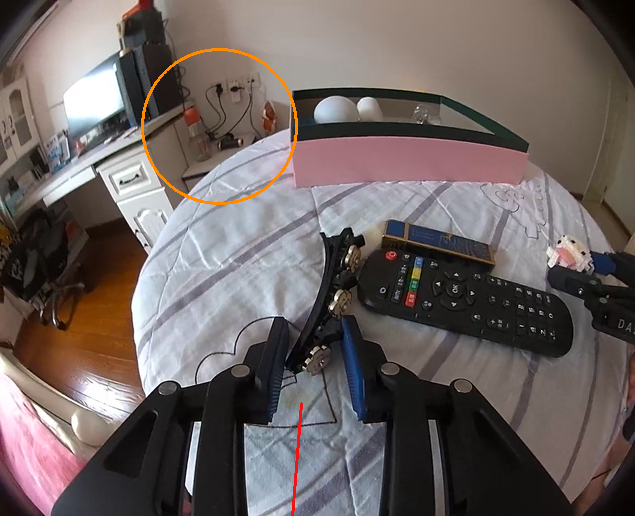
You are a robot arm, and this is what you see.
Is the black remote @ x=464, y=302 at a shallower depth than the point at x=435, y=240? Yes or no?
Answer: yes
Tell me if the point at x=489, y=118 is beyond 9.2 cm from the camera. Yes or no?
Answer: yes
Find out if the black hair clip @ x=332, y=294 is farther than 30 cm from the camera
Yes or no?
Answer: no
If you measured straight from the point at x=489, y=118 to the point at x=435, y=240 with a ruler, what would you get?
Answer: 26.8 cm
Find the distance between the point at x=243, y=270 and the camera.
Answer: 14.6 cm
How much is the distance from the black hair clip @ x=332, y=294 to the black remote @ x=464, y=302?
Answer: 7.1 cm
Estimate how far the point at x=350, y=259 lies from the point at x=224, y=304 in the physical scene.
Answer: 7.4 cm
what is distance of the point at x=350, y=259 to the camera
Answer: 12.9 cm
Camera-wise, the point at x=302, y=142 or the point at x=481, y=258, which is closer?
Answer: the point at x=481, y=258
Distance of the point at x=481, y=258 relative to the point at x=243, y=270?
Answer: 14.8 cm
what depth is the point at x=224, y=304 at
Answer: 12.9 cm
